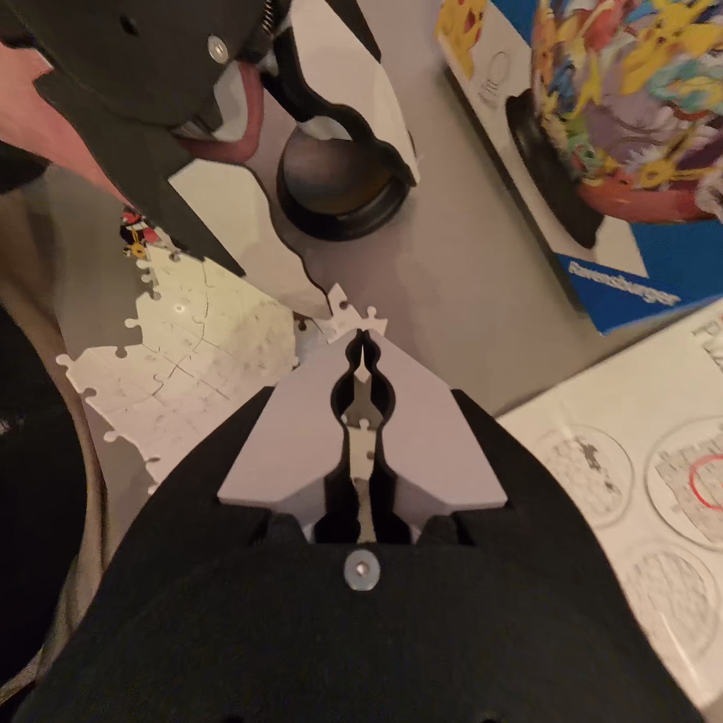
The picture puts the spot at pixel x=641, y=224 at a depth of eleven centimetres.
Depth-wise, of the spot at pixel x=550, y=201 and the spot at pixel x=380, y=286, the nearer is the spot at pixel x=550, y=201.
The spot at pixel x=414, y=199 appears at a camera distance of nineteen centimetres.
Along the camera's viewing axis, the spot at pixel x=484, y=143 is eighteen centimetres out.
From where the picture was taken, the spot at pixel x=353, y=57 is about twelve centimetres away.
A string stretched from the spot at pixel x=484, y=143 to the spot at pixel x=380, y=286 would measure ten centimetres.
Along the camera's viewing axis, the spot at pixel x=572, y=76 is twelve centimetres out.
